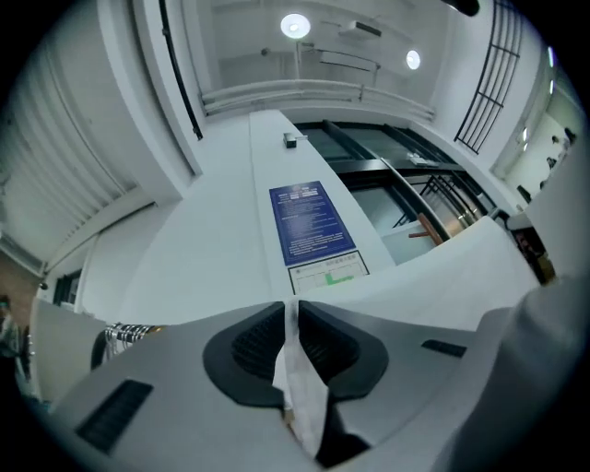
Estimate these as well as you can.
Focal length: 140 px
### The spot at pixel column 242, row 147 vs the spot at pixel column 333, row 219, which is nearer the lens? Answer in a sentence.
I'd say the spot at pixel column 333, row 219.

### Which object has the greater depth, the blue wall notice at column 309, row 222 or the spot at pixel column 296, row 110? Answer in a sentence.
I think the spot at pixel column 296, row 110.

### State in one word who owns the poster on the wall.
Unknown

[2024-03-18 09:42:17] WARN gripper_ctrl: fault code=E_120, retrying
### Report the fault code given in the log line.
Fault code E_120

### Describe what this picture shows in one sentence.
A fisheye view from a grey and black gripper holding something white, facing a white wall with a blue notice and dark-framed windows in an indoor space with round ceiling lights.

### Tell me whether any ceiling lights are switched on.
Yes, there are lit lights on the ceiling.

